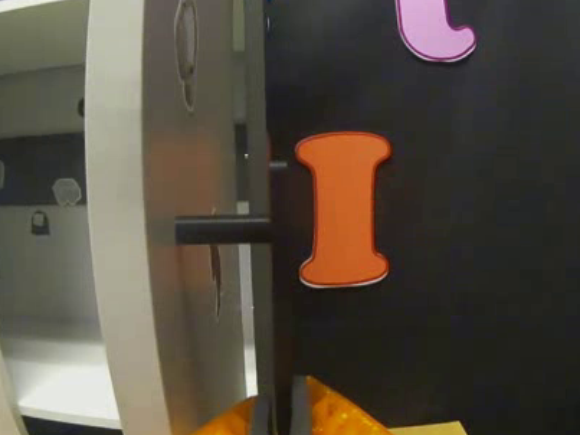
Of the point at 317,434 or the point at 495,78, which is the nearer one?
the point at 317,434

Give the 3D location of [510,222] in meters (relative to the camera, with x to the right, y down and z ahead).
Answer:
(0.387, 0.013, 0.742)

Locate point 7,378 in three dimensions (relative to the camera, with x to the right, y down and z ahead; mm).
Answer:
(-249, 166, 332)

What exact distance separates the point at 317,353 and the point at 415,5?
0.692 metres

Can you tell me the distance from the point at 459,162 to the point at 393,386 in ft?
1.484

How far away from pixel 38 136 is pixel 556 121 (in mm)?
879

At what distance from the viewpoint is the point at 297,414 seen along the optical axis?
0.115 m

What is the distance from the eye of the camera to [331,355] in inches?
28.65

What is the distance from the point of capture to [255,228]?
0.120m

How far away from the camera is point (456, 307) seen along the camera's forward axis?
745mm

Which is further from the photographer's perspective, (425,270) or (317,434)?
(425,270)

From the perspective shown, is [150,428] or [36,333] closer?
[150,428]

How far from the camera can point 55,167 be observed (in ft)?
1.982

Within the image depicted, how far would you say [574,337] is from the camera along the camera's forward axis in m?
0.764

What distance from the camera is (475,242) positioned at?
2.426 feet

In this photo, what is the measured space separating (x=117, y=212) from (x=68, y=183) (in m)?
0.580

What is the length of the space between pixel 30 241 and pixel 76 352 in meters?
0.211

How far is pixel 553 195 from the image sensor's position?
2.442 ft

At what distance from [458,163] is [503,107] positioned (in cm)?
14.8

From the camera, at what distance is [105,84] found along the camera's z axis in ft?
0.326

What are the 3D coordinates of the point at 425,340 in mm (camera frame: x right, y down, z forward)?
(234, 241, 745)
